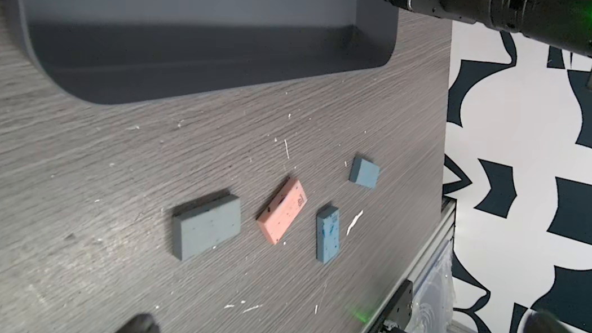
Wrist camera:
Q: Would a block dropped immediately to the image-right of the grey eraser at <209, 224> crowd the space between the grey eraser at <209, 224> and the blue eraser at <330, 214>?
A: Yes.
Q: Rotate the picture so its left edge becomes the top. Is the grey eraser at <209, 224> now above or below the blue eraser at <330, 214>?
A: Above.
